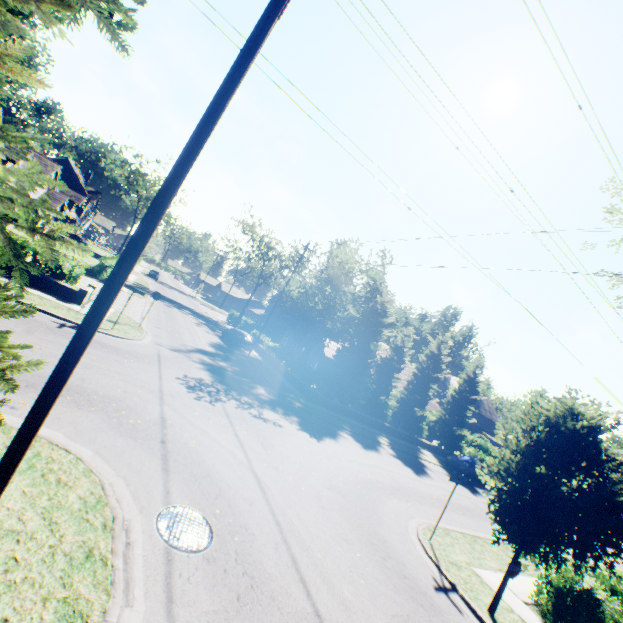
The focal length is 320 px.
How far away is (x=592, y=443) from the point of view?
325 inches

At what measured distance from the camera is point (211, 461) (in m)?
8.72

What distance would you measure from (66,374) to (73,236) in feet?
173

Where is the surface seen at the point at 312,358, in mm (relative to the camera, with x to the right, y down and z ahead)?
(96, 6386, 43250)

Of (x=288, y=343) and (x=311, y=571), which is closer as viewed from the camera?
(x=311, y=571)

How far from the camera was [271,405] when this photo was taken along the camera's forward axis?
17.4 metres

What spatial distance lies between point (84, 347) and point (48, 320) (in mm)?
11287

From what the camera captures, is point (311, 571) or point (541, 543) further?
point (541, 543)

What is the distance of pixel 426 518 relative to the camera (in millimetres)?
13098

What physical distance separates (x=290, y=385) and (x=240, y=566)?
20.3 metres

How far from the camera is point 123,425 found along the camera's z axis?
26.9 ft

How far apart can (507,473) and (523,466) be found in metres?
0.69

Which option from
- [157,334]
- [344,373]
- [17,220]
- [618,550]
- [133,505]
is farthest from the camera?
[344,373]

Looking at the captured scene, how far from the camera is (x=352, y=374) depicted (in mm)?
26362

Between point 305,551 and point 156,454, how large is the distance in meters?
4.14

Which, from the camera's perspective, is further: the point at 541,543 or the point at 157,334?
the point at 157,334

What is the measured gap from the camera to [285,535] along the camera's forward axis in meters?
7.31

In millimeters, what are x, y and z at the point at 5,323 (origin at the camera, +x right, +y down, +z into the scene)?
(-10020, 399, 10380)

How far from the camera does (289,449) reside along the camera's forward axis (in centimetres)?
1257

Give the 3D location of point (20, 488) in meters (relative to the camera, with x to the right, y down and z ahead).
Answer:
(-4.52, 2.75, 4.91)

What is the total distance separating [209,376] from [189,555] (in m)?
11.7

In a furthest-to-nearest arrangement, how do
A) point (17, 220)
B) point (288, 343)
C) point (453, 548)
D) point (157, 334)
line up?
point (288, 343)
point (157, 334)
point (453, 548)
point (17, 220)

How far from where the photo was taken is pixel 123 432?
7900 millimetres
